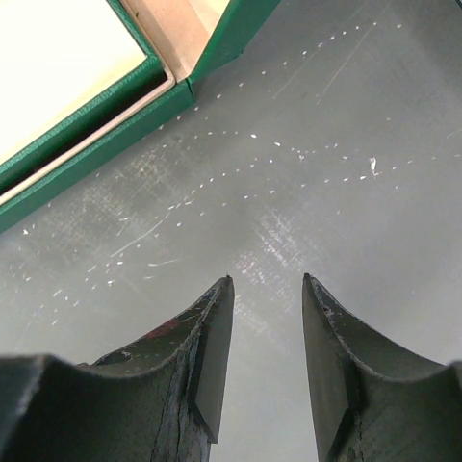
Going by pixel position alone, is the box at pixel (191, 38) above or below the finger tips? above
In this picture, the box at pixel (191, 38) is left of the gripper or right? left
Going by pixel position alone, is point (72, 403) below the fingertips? yes
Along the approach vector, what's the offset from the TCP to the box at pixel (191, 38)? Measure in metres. 0.090 m
